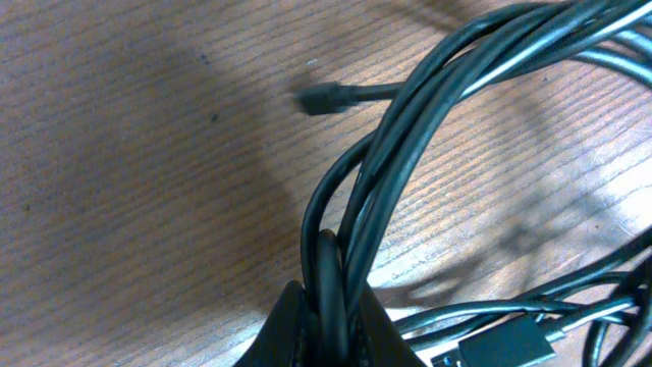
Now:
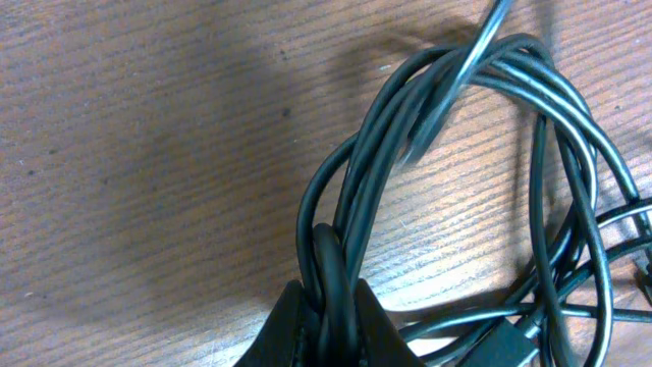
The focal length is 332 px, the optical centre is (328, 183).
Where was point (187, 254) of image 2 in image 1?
[126, 273]
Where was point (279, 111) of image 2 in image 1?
[207, 117]
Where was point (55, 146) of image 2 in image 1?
out of view
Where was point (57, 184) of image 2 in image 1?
out of view
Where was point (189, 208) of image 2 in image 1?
[123, 225]
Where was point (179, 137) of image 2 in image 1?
[104, 154]
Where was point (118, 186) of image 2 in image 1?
[43, 211]
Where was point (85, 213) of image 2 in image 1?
[8, 244]
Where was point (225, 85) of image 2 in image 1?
[147, 95]
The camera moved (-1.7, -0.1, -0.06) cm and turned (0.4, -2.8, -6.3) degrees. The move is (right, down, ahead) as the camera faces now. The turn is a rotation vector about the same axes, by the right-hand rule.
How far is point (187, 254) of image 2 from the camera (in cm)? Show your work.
In image 1: (126, 273)
Lens distortion: small
Corrected for the turn = (126, 273) rotated by (-0.4, 2.8, 6.3) degrees = (139, 252)
Shift in x = 139 - 187 = -48 px
Pixels from centre = 139 - 328 = -189 px
Depth = (focal length * move right - pixels from centre * move ahead) / shift = (332 * (-1.7) - (-189) * (-0.06)) / (-48) = (-564.4 - 11.34) / (-48) = -575.74 / (-48) = 12.0 cm
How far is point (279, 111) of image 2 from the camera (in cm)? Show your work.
In image 1: (207, 117)
Lens distortion: small
Corrected for the turn = (207, 117) rotated by (-0.4, 2.8, 6.3) degrees = (233, 109)
Shift in x = 233 - 279 = -46 px
Pixels from centre = 233 - 328 = -95 px
Depth = (focal length * move right - pixels from centre * move ahead) / shift = (332 * (-1.7) - (-95) * (-0.06)) / (-46) = (-564.4 - 5.7) / (-46) = -570.1 / (-46) = 12.4 cm
